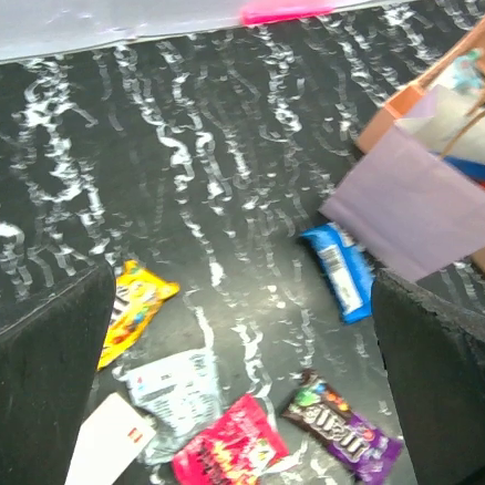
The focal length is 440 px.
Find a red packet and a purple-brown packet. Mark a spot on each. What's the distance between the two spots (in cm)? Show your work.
Red packet: pixel (233, 452), depth ≈ 42.4 cm
Purple-brown packet: pixel (316, 410), depth ≈ 45.1 cm
Offset in the image plane ≈ 9.1 cm
Depth offset = 45.1 − 42.4 = 2.7 cm
Straight-line distance = √(offset in the image plane² + depth offset²) = √(9.1² + 2.7²) = 9.5 cm
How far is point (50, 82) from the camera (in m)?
0.56
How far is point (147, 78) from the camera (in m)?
0.60
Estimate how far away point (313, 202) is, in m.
0.57
